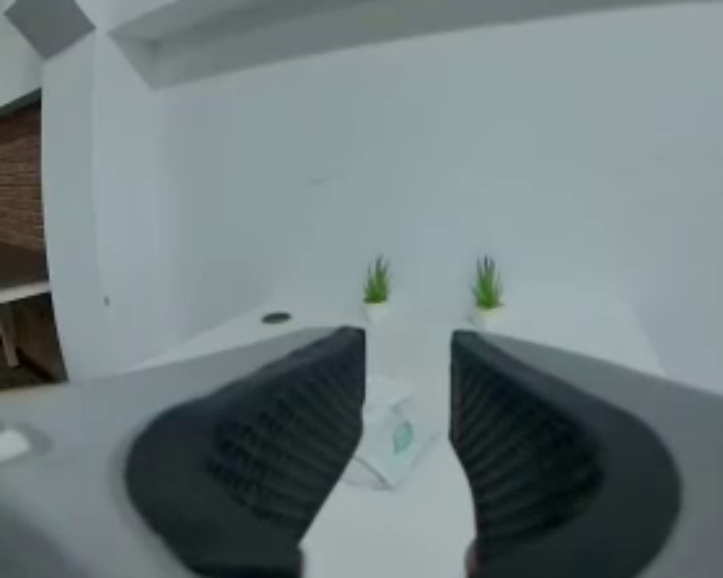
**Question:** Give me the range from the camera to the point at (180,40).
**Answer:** 0.931 m

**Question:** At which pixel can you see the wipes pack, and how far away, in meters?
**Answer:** (400,444), 0.437 m

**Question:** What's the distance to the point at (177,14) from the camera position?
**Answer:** 0.787 m

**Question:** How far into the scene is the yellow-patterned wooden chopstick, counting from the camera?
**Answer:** yellow-patterned wooden chopstick not visible

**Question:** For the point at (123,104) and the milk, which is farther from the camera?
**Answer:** no milk in this image

